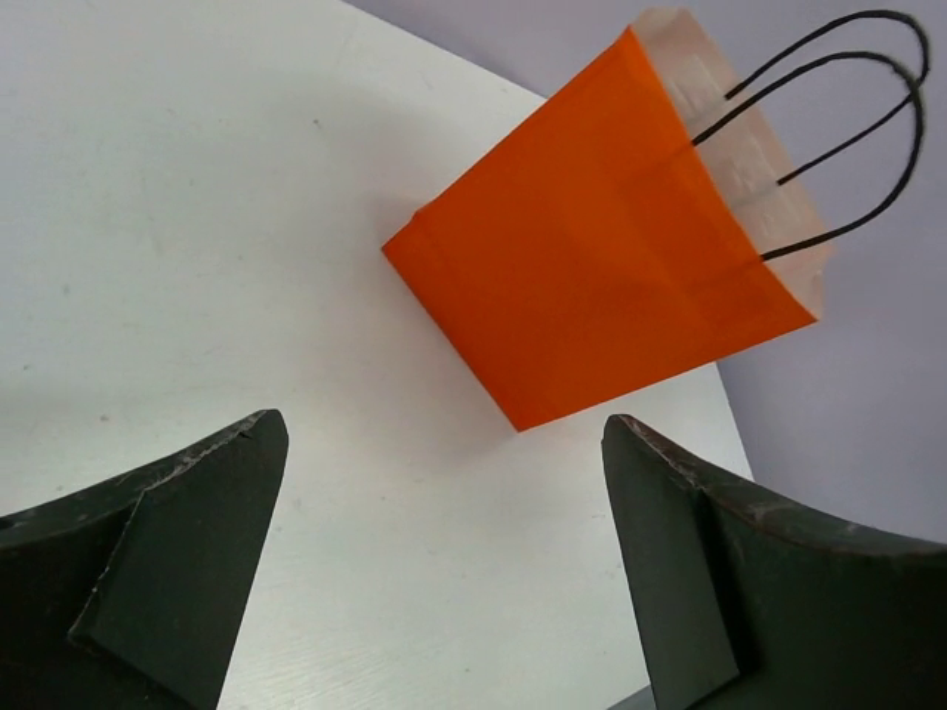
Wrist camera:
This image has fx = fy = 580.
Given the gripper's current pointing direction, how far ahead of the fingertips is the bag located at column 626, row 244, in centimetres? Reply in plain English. Estimated 20.9 centimetres.
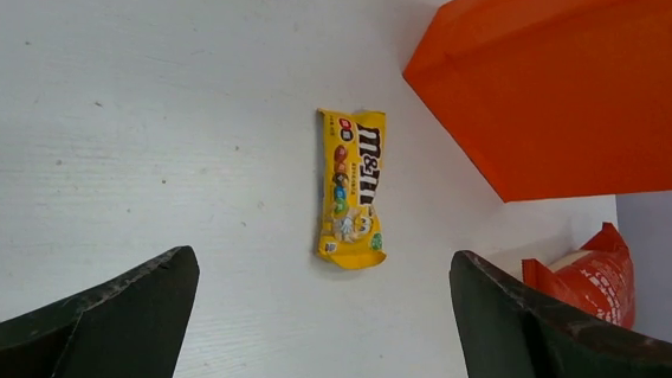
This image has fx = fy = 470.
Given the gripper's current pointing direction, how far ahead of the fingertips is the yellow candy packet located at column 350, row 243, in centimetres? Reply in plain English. Estimated 13.1 centimetres.
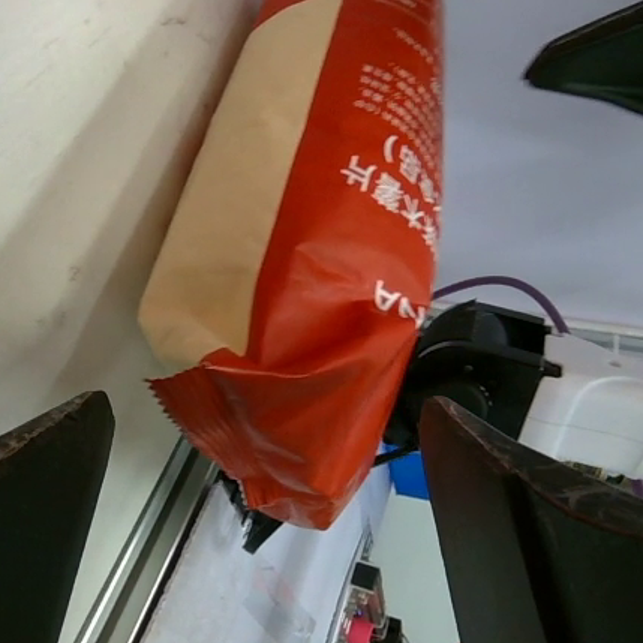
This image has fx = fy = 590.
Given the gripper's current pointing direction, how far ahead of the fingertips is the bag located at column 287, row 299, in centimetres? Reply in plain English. Estimated 3.1 centimetres.
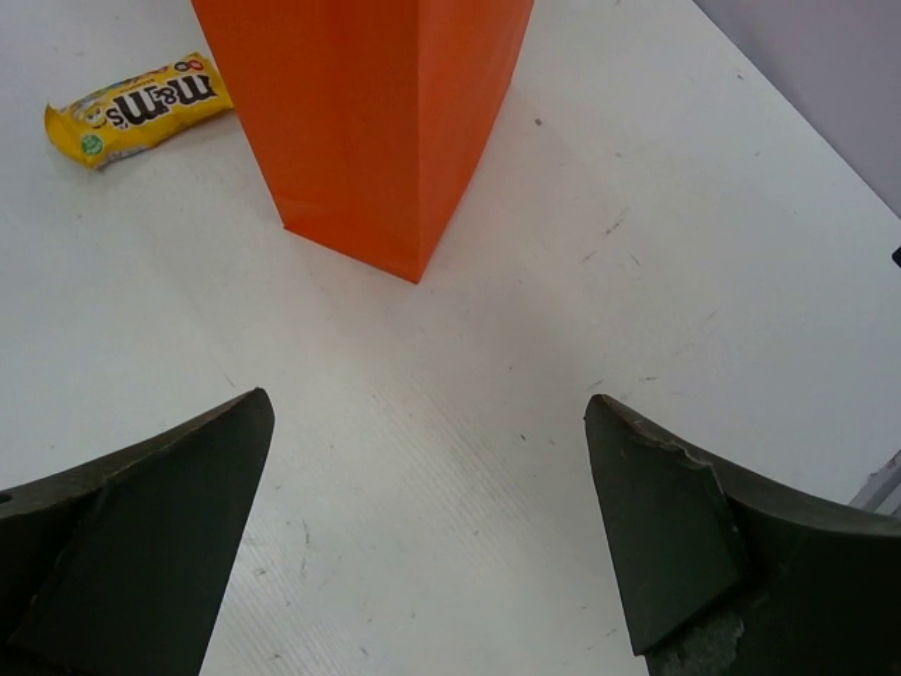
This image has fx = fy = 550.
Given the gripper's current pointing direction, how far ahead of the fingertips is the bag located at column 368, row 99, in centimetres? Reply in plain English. Estimated 16.0 centimetres.
